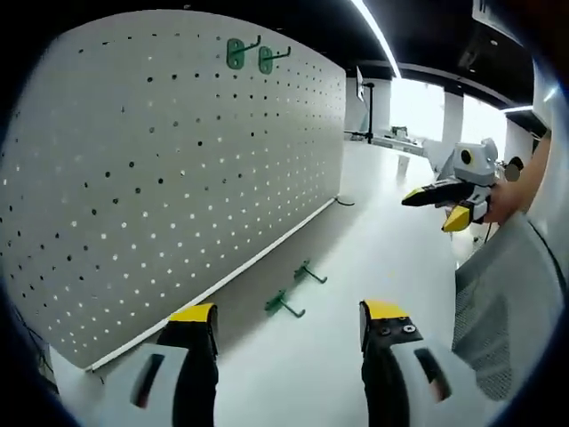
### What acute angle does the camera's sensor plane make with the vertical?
29 deg

